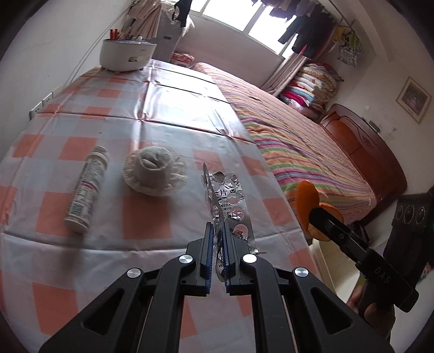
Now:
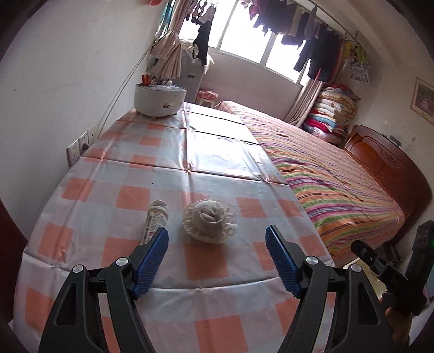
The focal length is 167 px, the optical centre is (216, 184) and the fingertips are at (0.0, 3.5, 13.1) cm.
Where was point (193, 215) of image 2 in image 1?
[135, 163]
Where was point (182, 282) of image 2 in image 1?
[116, 242]
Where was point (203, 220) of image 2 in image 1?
[143, 167]
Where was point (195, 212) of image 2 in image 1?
[136, 159]
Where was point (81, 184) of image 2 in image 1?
[31, 140]
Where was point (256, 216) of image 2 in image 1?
[213, 170]
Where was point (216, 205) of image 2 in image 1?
[161, 150]
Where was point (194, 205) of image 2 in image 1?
[138, 152]
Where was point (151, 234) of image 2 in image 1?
[83, 184]
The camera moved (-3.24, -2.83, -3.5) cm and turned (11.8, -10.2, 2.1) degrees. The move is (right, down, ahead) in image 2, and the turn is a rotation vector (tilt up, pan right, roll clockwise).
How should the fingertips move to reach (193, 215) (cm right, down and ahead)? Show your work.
Same point in image 1: (135, 163)
Lens distortion: too large to triangulate
Depth ≈ 23.5 cm
Right of the camera = (x - centre x) × depth / focal length = (193 - 216) × 23.5 / 167 = -3.2 cm
Down from the camera = (y - centre y) × depth / focal length = (215 - 184) × 23.5 / 167 = 4.4 cm
Offset = (right, down, depth) - fingertips = (-3.2, 4.4, 23.5) - (0.0, 3.5, 13.1) = (-3.2, 0.9, 10.4) cm
Between the fingers? no
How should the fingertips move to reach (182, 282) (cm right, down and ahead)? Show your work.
Same point in image 1: (116, 242)
Lens distortion: too large to triangulate
Depth ≈ 17.6 cm
Right of the camera ≈ -4.3 cm
Down from the camera ≈ 12.0 cm
Offset = (right, down, depth) - fingertips = (-4.3, 12.0, 17.6) - (0.0, 3.5, 13.1) = (-4.3, 8.5, 4.5) cm
Between the fingers? no
